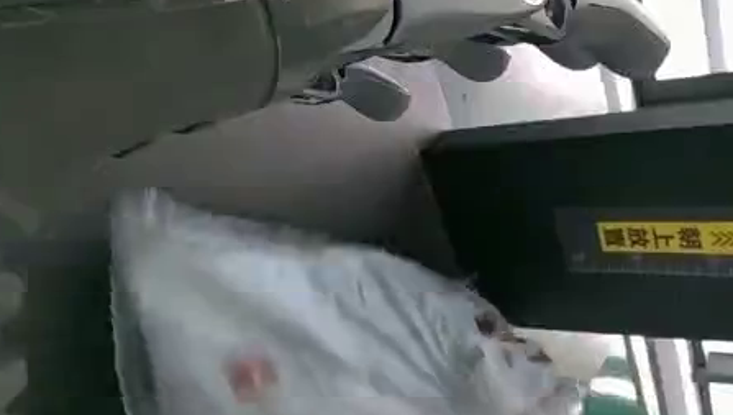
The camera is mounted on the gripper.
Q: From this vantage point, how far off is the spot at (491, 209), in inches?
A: Somewhere near 17.9 inches.
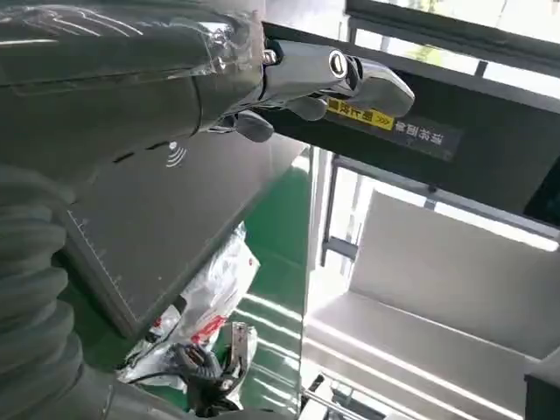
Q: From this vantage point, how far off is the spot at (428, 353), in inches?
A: Somewhere near 130.0 inches.
